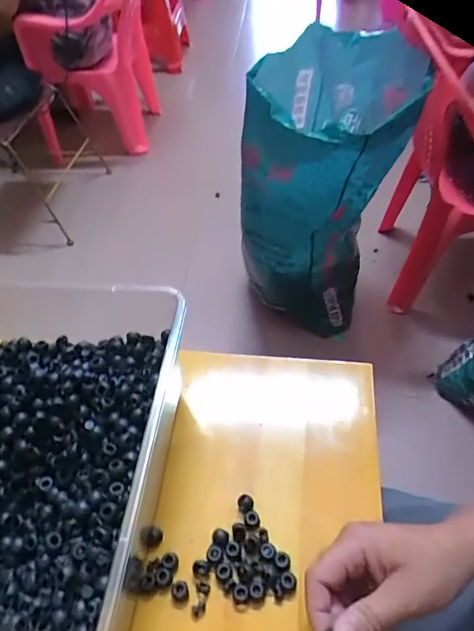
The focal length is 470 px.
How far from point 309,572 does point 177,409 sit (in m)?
0.250

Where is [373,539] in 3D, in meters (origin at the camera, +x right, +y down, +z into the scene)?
(0.103, 0.168, 0.354)

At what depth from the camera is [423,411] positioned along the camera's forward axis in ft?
3.551

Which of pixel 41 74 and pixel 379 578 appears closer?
pixel 379 578

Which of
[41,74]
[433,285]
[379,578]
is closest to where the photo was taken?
[379,578]

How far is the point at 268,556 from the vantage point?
41.9cm

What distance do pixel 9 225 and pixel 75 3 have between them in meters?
0.746

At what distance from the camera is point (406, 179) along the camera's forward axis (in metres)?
1.177

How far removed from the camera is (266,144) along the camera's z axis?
84.2 cm

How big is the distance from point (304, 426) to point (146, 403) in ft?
0.769

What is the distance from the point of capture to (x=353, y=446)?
0.584 metres

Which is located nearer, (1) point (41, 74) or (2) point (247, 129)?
(2) point (247, 129)

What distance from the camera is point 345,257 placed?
1.077 meters

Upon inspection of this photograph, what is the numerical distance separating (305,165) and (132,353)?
511mm

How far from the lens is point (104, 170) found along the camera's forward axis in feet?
5.717

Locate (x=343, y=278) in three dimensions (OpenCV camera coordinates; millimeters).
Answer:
(250, -87, 1110)

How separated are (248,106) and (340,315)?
1.847 ft

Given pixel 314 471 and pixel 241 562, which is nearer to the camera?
pixel 241 562

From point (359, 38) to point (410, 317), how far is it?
694mm

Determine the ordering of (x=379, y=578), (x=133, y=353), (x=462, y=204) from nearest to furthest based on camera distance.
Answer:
(x=379, y=578), (x=133, y=353), (x=462, y=204)

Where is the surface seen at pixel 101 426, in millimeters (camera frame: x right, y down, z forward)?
(-126, 104, 439)

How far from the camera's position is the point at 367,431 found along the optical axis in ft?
1.901

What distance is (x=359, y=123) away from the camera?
3.402 feet
